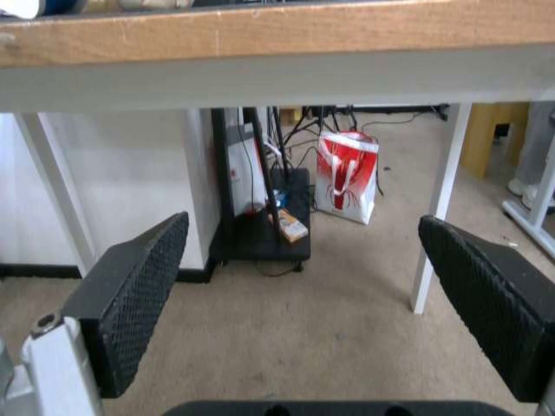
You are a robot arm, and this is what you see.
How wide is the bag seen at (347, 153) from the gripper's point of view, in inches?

11.0 in

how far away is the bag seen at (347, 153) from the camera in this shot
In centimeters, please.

131.1 cm

